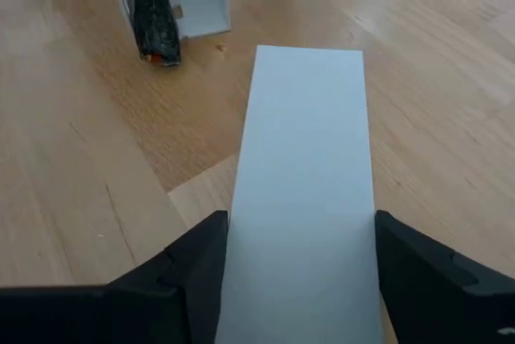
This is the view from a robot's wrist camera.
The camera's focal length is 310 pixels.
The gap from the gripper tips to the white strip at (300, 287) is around 0.8 inches.
